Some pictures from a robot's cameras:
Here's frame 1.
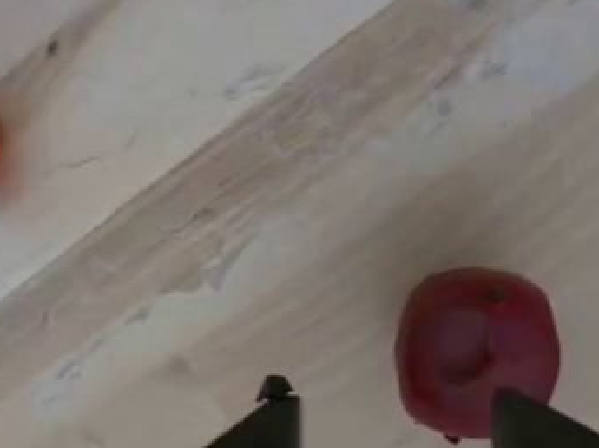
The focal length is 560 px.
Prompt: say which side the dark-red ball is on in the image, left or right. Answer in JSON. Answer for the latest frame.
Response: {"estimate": "right"}

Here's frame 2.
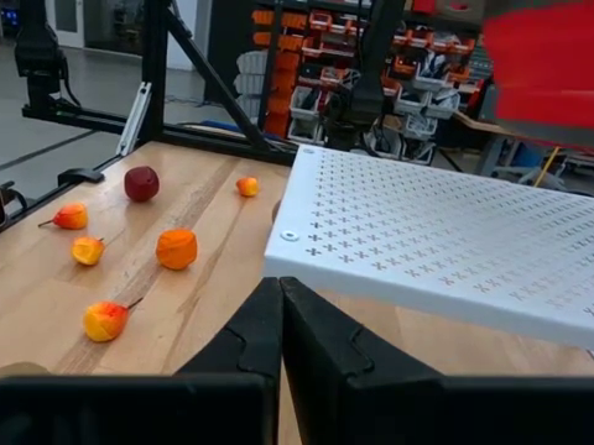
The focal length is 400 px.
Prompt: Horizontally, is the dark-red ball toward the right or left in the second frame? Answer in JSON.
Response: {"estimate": "left"}

